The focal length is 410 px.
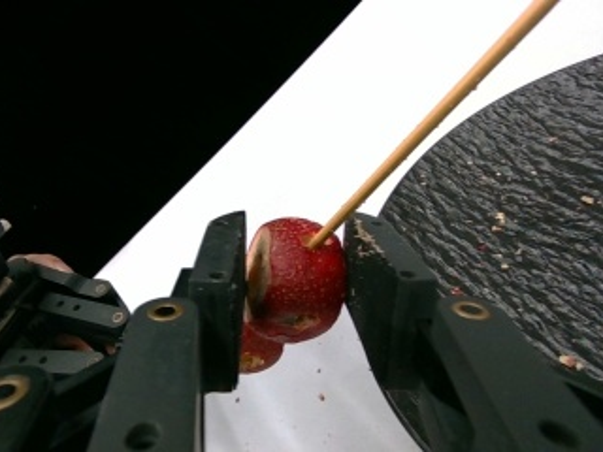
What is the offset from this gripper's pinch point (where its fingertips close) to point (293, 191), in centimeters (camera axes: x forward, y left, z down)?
(23.3, 0.7, -3.6)

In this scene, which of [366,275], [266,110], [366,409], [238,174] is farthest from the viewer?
[266,110]

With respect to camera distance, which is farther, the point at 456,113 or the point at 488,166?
the point at 456,113

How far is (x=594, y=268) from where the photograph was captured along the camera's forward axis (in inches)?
6.36

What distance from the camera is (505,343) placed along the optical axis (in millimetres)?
64

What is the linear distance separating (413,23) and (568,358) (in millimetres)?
358

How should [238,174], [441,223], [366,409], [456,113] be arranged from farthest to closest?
[238,174]
[456,113]
[441,223]
[366,409]

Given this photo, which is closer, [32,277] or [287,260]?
[287,260]

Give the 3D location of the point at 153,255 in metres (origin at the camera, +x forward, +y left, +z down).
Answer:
(0.438, 0.163, 0.032)

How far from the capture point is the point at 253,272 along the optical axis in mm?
101

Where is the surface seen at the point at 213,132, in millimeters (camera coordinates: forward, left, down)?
(1011, 221, -234)

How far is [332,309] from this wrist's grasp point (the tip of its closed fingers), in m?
0.021

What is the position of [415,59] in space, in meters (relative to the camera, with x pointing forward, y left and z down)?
(0.362, -0.097, -0.144)

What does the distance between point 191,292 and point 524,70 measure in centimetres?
27.7

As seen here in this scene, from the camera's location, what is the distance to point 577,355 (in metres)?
0.147

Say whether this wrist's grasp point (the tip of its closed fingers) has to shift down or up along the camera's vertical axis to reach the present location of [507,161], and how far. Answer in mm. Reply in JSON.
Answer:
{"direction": "up", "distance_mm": 39}

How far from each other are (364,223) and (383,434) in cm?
12.0

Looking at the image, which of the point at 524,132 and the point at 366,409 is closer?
the point at 366,409

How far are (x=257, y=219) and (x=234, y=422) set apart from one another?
0.560ft

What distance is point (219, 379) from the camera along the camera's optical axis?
0.249 feet

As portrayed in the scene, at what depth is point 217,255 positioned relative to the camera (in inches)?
3.30

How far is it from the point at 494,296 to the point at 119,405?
0.536 ft

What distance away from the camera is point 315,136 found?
0.386 m

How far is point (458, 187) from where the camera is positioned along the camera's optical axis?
8.58 inches

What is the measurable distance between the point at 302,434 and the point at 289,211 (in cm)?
17.3

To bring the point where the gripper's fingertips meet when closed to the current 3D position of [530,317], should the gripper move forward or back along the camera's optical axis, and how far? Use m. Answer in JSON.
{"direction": "forward", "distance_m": 0.051}

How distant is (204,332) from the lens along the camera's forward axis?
7.4 cm
